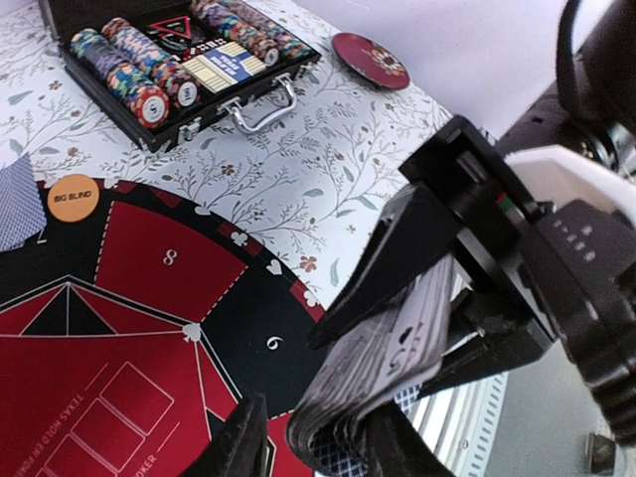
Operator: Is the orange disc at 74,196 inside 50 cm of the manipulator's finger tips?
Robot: yes
